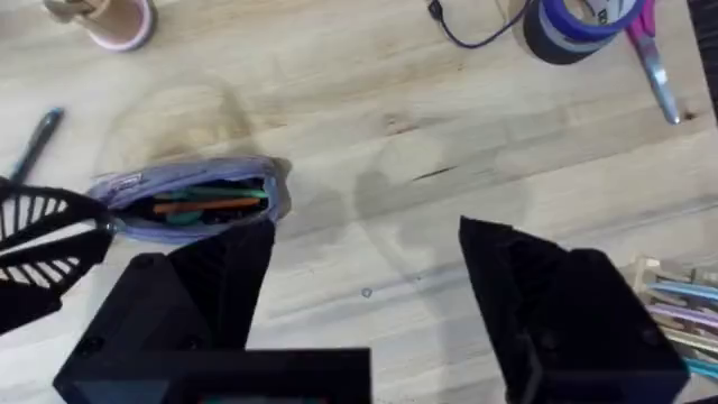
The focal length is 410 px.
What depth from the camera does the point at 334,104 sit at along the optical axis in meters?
0.500

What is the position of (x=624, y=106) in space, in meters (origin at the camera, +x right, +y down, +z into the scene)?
(0.309, -0.107, 0.487)

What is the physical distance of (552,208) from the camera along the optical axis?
0.494 metres

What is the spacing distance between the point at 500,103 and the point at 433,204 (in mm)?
145

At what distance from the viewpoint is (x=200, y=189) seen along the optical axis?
1.518 feet

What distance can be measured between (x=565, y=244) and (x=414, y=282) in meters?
0.188

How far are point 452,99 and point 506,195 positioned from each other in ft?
0.438

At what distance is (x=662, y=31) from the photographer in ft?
1.587

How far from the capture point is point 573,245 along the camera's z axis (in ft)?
1.621

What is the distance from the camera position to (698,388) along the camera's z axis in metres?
0.485

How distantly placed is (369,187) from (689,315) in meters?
0.375

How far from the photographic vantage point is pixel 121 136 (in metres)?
0.510

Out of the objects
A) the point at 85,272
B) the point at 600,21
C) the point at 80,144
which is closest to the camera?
the point at 85,272

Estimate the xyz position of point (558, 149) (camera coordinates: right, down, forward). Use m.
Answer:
(0.232, -0.055, 0.492)

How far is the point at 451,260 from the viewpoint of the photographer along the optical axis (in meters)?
0.500

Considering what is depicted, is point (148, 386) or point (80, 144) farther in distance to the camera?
point (80, 144)

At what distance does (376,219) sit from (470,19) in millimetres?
266

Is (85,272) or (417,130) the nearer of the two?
(85,272)

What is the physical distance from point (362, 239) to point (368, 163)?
0.307 feet

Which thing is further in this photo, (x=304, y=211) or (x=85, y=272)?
(x=304, y=211)

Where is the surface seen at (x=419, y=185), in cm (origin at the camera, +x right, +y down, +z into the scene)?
(6.7, -1.3, 49.9)

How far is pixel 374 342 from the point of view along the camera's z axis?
50.6 centimetres

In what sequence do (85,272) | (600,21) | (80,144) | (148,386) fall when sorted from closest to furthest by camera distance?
(148,386) < (85,272) < (600,21) < (80,144)
